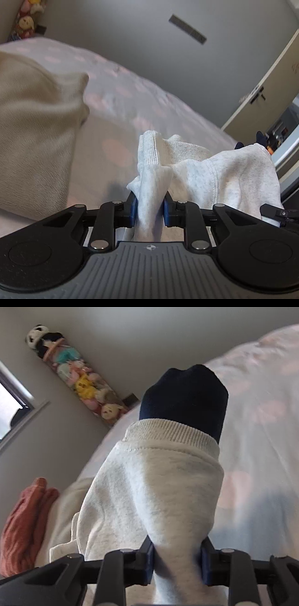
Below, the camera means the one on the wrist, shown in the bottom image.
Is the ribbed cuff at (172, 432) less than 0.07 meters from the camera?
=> no
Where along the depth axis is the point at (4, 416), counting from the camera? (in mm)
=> 2703 millimeters
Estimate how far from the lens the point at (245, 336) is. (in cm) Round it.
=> 147 centimeters
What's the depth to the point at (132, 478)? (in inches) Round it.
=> 6 inches
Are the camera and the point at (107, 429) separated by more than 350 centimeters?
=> no
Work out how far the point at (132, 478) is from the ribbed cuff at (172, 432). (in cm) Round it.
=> 4 centimeters
